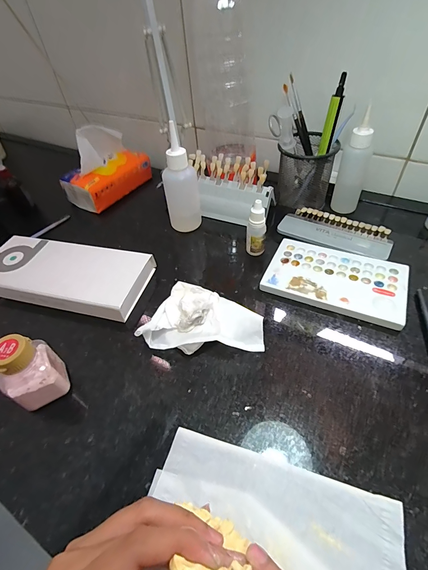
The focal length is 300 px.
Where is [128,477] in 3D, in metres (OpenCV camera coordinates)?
(-0.068, 0.153, 0.233)

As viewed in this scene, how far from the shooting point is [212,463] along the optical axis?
234mm

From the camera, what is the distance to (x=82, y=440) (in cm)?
25.4

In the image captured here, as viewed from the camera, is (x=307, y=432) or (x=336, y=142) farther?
(x=336, y=142)

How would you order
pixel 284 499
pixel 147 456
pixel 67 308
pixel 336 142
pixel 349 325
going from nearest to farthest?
pixel 284 499, pixel 147 456, pixel 349 325, pixel 67 308, pixel 336 142

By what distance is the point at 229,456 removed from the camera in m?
0.236

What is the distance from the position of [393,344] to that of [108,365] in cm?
29.0

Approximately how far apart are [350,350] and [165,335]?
190 millimetres

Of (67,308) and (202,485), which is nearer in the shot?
(202,485)

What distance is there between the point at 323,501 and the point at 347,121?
1.501 ft

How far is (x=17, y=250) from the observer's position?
1.325 ft

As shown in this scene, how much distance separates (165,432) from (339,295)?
0.229 m

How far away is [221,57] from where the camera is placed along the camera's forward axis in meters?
0.422

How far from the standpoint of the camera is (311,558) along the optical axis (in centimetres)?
19.1

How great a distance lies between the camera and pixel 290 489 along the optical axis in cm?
21.9

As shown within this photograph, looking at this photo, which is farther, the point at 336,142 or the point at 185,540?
the point at 336,142

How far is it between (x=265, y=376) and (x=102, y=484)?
6.37 inches

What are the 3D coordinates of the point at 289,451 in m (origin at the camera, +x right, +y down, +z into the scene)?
(0.061, 0.135, 0.239)

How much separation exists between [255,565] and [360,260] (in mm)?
319

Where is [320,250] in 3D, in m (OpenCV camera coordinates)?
(0.138, -0.045, 0.384)

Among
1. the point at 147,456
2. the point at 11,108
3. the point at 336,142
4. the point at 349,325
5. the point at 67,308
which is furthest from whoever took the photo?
the point at 11,108

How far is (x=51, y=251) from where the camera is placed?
39.8 cm

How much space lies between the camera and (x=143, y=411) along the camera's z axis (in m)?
0.268
